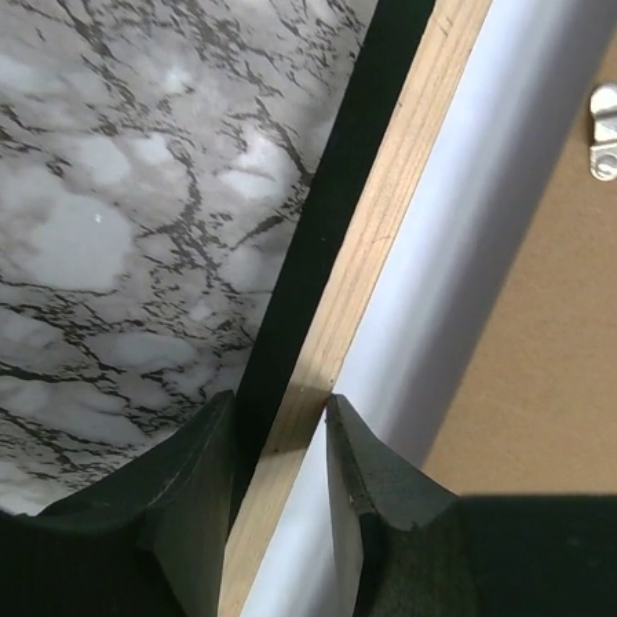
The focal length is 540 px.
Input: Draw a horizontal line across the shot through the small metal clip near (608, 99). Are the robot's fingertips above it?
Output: no
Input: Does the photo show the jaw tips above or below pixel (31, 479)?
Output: above
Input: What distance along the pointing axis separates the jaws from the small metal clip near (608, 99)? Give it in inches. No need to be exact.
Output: 3
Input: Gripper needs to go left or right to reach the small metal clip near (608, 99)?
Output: right
